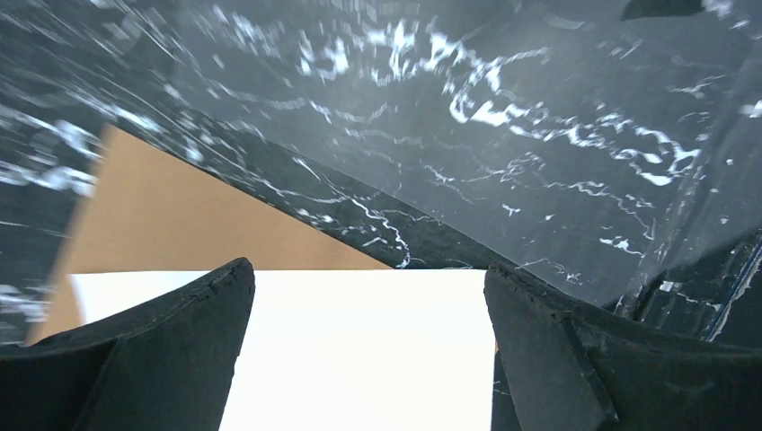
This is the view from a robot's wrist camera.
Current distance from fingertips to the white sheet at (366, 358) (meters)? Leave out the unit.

0.256

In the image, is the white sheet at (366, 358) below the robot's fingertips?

yes

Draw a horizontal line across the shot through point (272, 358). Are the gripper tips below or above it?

above

